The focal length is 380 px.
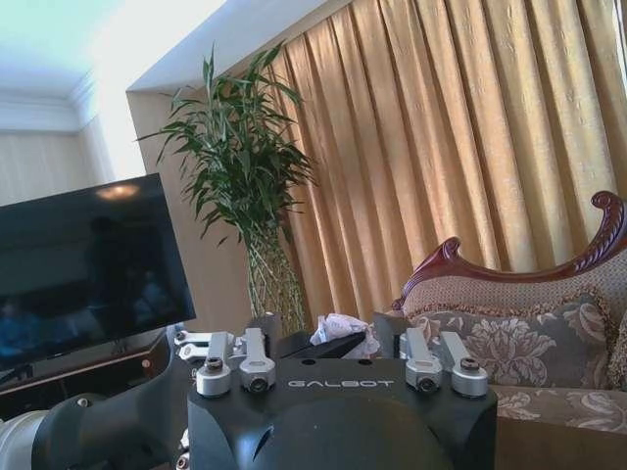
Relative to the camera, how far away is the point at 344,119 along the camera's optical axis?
2.46 m

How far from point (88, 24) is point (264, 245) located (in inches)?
63.54

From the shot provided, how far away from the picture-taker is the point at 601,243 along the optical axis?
4.427 ft

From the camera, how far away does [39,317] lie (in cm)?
215.9

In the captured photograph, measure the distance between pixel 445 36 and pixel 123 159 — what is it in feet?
7.19

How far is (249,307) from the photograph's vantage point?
9.927ft

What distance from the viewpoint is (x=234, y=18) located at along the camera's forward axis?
6.636 ft

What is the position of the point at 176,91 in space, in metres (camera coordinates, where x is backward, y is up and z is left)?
(-2.771, 1.063, 0.963)

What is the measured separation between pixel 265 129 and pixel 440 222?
1135mm

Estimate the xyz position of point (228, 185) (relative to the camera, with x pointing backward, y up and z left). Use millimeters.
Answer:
(-2060, 280, 433)

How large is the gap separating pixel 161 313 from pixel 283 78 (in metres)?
1.77

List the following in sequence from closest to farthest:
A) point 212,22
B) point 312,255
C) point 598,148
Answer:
point 598,148
point 212,22
point 312,255

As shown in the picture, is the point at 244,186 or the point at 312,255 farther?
the point at 312,255

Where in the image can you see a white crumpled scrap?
(340, 328)

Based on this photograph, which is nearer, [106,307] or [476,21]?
[476,21]

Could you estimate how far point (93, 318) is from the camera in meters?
2.24

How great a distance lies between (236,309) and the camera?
2.97 m

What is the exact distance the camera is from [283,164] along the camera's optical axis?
213.0 centimetres
